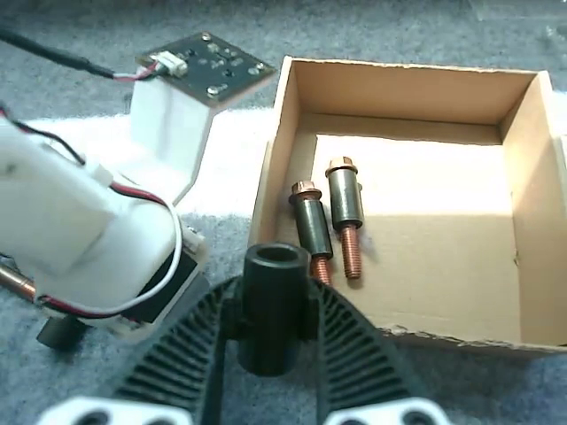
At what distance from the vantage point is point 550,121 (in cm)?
21.4

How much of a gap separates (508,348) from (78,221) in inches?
6.91

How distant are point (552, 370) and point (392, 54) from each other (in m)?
0.234

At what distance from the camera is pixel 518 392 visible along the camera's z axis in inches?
7.98

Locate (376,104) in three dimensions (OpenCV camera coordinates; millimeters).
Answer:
(55, -72, 266)

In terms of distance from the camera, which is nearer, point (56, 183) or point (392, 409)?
point (392, 409)

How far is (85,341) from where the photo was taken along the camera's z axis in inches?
8.82

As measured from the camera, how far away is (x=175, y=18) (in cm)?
33.6

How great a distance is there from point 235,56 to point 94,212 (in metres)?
0.086

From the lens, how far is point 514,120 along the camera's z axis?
25.1 cm

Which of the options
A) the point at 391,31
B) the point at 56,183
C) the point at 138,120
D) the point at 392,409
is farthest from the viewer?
the point at 391,31

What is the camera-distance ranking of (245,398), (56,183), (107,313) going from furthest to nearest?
(245,398) > (107,313) > (56,183)

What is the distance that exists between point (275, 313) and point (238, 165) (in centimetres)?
17.2

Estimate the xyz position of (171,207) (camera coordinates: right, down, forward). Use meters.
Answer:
(-0.047, -0.002, 0.152)

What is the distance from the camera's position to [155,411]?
70 mm

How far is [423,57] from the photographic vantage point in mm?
305

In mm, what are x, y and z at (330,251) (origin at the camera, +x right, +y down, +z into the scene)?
(21, 22, 224)

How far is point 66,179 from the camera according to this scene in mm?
123

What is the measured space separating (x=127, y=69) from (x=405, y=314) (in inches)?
10.66

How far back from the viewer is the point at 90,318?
0.474 feet

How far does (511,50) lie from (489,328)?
0.213 m

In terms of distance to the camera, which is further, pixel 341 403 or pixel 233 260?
pixel 233 260

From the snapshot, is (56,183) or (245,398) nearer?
(56,183)
